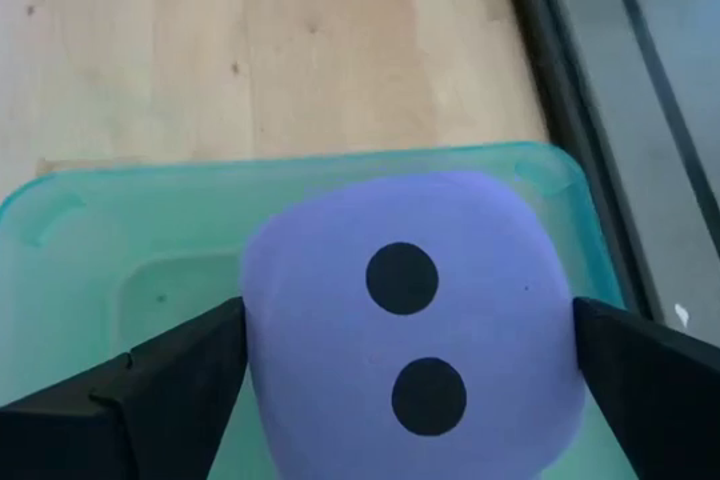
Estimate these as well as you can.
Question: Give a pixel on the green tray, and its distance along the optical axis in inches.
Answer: x=98, y=254, 7.1 inches

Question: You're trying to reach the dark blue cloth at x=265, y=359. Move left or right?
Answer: I can't tell, because I don't see any dark blue cloth.

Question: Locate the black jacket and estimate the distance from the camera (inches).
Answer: I don't see a black jacket.

